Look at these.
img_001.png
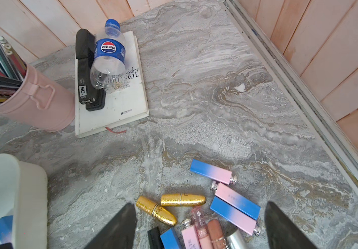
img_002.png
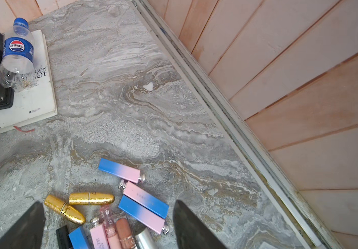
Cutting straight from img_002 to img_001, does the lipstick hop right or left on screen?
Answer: right
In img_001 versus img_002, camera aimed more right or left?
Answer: left
